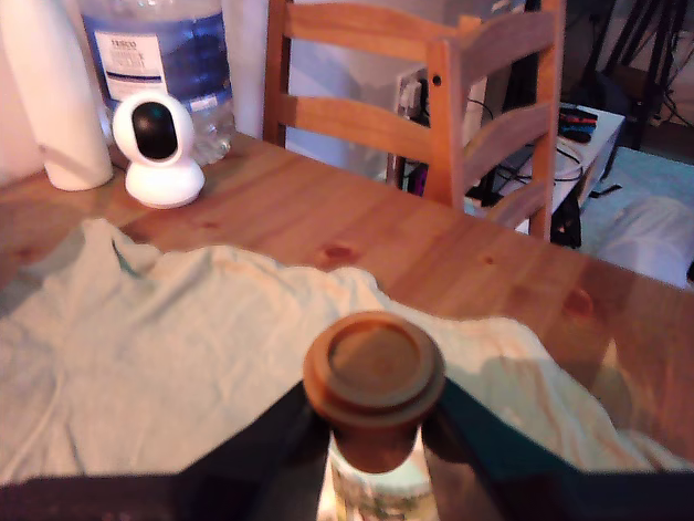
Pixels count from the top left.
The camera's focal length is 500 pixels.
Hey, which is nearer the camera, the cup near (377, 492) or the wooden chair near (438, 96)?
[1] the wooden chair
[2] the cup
2

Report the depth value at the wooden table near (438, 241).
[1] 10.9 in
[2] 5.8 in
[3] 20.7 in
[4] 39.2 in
3

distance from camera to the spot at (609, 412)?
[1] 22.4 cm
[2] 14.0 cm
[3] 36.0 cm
3

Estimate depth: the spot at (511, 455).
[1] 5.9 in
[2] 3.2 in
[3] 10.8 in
2

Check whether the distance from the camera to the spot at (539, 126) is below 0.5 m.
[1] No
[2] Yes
1

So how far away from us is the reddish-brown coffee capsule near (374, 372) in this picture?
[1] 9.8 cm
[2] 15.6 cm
1

